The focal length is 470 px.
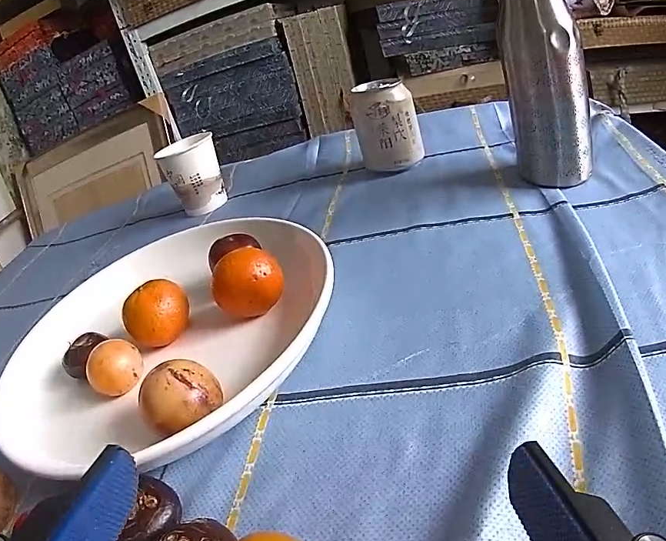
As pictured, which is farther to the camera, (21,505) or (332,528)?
(21,505)

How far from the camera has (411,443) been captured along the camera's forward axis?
202 mm

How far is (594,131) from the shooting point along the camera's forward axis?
0.424 metres

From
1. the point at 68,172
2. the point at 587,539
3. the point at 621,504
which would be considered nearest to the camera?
the point at 587,539

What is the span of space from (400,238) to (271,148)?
112.5 centimetres

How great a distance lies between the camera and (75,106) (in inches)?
55.26

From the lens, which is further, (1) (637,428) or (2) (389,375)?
(2) (389,375)

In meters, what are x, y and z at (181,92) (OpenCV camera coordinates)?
(-0.456, -0.550, 1.326)

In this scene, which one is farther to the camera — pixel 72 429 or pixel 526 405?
pixel 72 429

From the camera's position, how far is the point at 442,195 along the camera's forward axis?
40.8 cm

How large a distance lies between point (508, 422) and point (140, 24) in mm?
1436

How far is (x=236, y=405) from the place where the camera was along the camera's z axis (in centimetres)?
20.1

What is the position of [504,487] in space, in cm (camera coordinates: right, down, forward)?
(6.7, 8.2, 16.1)

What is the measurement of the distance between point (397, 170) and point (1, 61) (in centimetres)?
168.4

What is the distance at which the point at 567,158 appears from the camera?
357 millimetres

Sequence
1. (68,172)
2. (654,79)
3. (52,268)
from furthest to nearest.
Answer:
1. (68,172)
2. (654,79)
3. (52,268)

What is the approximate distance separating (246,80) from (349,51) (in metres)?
0.308

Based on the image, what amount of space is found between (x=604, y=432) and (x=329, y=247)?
25.7 centimetres

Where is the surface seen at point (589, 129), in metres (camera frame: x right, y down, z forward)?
(0.217, -0.124, 0.350)

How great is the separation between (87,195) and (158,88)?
1.340 ft

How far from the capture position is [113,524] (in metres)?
0.087

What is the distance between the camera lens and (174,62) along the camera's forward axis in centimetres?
128.8

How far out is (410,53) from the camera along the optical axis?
118.9 cm
